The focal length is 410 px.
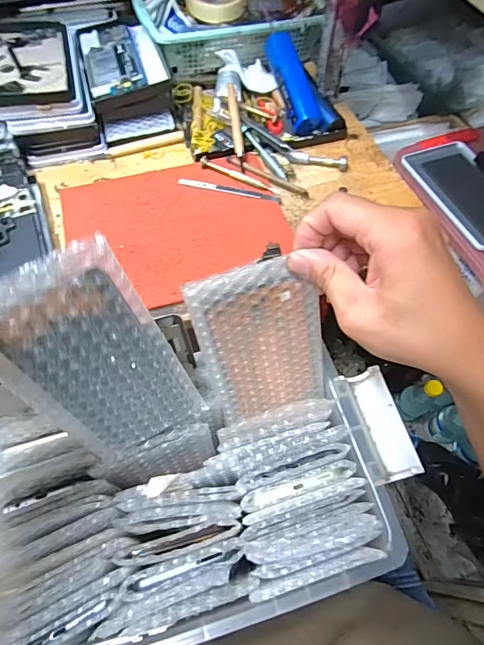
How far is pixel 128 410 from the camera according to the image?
287mm

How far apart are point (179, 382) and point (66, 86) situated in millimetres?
397

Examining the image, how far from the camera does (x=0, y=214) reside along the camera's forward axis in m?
0.461

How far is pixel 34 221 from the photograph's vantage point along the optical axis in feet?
1.500

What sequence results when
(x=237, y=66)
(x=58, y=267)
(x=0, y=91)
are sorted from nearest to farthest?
(x=58, y=267) → (x=0, y=91) → (x=237, y=66)

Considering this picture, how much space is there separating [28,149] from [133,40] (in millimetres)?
208

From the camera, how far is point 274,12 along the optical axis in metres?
0.623

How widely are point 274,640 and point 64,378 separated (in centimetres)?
25.5

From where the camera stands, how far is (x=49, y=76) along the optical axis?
1.617 ft

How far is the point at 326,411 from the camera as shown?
0.327 m

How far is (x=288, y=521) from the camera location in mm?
296

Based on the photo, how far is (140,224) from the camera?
484mm

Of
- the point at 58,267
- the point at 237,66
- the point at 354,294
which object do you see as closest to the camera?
the point at 58,267

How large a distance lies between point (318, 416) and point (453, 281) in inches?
5.87

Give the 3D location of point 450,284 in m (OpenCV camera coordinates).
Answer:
(0.113, -0.020, 0.225)

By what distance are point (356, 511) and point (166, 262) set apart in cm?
30.7

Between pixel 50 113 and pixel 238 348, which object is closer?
pixel 238 348

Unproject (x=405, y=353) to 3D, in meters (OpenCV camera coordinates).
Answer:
(0.093, 0.018, 0.237)

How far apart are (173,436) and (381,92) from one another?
2.202ft

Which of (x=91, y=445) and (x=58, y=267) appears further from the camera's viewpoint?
(x=91, y=445)

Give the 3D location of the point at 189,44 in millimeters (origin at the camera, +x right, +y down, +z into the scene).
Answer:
(-71, -378, 564)

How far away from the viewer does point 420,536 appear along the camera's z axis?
84.3cm
